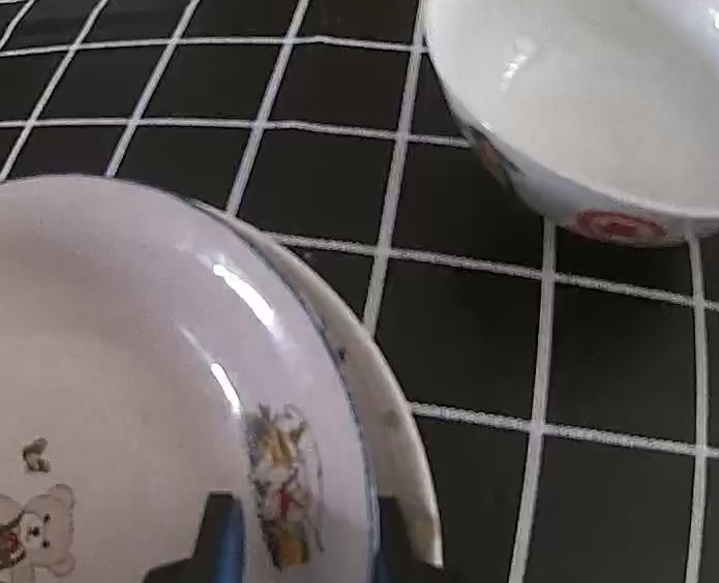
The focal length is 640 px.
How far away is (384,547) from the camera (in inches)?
3.73

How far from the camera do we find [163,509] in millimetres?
128

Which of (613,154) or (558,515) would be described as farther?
(613,154)

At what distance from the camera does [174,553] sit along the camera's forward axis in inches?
4.87

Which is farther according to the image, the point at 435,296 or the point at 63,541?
the point at 435,296

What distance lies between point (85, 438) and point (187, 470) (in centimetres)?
2.8

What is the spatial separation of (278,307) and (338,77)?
0.438ft

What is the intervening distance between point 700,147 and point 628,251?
42 mm

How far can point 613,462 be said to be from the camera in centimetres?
15.8

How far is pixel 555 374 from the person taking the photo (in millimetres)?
171

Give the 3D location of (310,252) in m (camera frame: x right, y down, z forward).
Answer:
(-0.015, -0.012, 0.193)

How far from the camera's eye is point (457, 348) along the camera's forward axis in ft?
0.58

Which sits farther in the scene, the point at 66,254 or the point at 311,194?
the point at 311,194

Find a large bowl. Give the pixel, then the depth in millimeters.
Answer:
[609,82], 191 millimeters

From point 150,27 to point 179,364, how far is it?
0.19 metres

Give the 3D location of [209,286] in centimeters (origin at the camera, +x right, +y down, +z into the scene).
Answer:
(-3.2, -0.1, 13.2)

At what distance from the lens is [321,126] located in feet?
0.71

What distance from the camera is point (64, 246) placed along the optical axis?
0.458 feet
